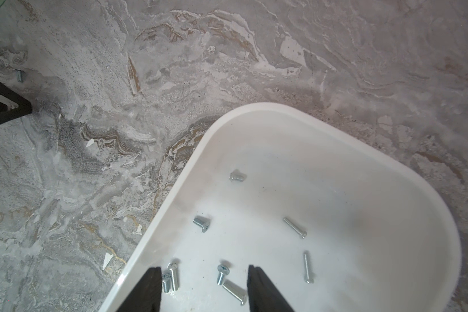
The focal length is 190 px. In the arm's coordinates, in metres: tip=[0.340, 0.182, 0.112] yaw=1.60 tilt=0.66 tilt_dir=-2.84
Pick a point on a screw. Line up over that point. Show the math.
Screw: pixel (301, 232)
Where the gripper would land: (227, 240)
Offset right in the image ~ 0.070 m
Offset up in the image ~ 0.010 m
Image right, in the arm's axes = (cos(yaw), sin(yaw)) = (cos(1.60), sin(1.60)) = (-0.029, 1.000)
Image up, in the arm's axes = (-sin(yaw), cos(yaw)) = (-1.000, -0.029)
Move = offset right * image right + offset up * image up = 0.070 * (-0.029, 1.000) + 0.010 * (-1.000, -0.029) = (-0.012, 0.070) m
Target = tip + move = (0.340, 0.182) + (-0.012, 0.070) = (0.328, 0.252) m
Distance to move = sqrt((-0.012)**2 + 0.070**2) = 0.071 m
Lined up to begin with (within 0.02 m)? 0.071 >= 0.02, so no
